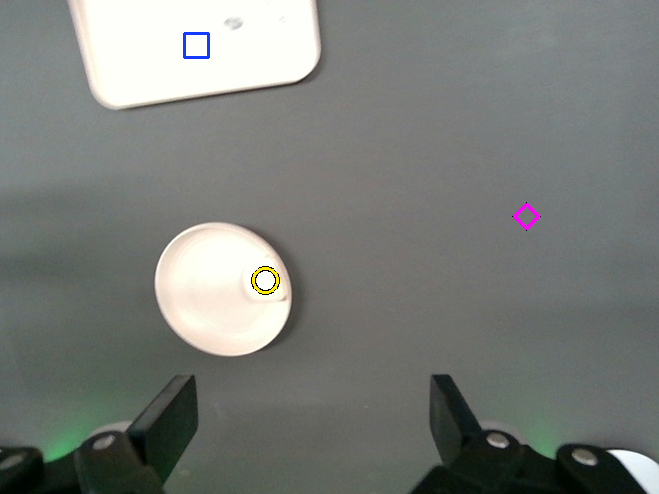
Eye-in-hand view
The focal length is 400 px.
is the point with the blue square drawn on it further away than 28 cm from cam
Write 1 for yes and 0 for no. 1
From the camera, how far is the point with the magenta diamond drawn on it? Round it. 51 cm.
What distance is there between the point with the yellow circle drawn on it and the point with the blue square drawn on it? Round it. 31 cm.
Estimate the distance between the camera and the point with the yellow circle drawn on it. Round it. 55 cm.
